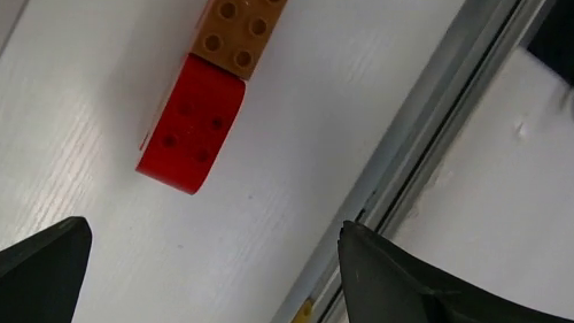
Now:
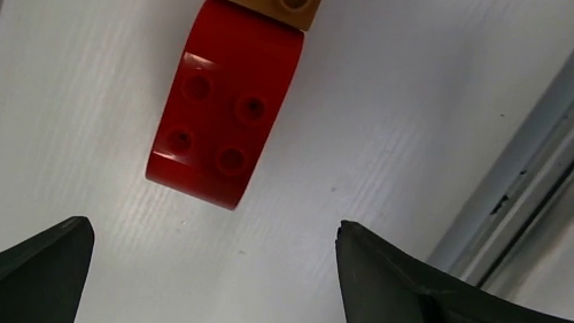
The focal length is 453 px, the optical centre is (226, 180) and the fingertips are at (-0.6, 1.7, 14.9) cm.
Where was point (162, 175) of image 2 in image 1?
[150, 167]
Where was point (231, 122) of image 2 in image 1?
[203, 131]
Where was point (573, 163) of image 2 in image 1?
[401, 189]
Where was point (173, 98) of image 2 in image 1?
[167, 113]
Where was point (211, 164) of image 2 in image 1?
[189, 157]
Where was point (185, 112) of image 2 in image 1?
[174, 123]
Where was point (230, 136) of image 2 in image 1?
[201, 139]
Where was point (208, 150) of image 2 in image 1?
[187, 148]
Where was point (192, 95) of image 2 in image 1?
[180, 113]
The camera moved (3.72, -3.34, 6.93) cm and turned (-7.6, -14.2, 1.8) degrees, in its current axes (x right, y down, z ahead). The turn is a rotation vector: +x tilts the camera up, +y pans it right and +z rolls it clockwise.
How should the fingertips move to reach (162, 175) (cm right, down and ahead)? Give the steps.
In image 1: (150, 167)
Lens distortion: small
With the camera's turn undone = (150, 167) rotated by (7.6, 14.2, -1.8) degrees = (262, 107)
Parallax in x = 262 - 162 = 100 px
Pixels from centre = 262 - 226 = 36 px
Depth = (focal length * move right - pixels from centre * move ahead) / parallax = (453 * 3.72 - 36 * 6.93) / 100 = (1685.16 - 249.48) / 100 = 1435.68 / 100 = 14.4 cm
Right of the camera = (x - centre x) * depth / focal length = (162 - 226) * 14.4 / 453 = -2.0 cm
Down from the camera = (y - centre y) * depth / focal length = (175 - 180) * 14.4 / 453 = -0.2 cm
Offset = (right, down, depth) - fingertips = (-2.0, -0.2, 14.4) - (-0.6, 1.7, 14.9) = (-1.4, -1.9, -0.5) cm
Between the fingers? maybe
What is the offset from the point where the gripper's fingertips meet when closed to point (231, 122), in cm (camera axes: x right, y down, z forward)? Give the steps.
In image 1: (203, 131)
Lens distortion: small
With the camera's turn undone = (203, 131) rotated by (7.6, 14.2, -1.8) degrees = (315, 66)
Parallax in x = 315 - 231 = 84 px
Pixels from centre = 315 - 226 = 89 px
Depth = (focal length * move right - pixels from centre * move ahead) / parallax = (453 * 3.72 - 89 * 6.93) / 84 = (1685.16 - 616.77) / 84 = 1068.39 / 84 = 12.7 cm
Right of the camera = (x - centre x) * depth / focal length = (231 - 226) * 12.7 / 453 = 0.1 cm
Down from the camera = (y - centre y) * depth / focal length = (122 - 180) * 12.7 / 453 = -1.6 cm
Offset = (right, down, depth) - fingertips = (0.1, -1.6, 12.7) - (-0.6, 1.7, 14.9) = (0.7, -3.3, -2.2) cm
Between the fingers? no
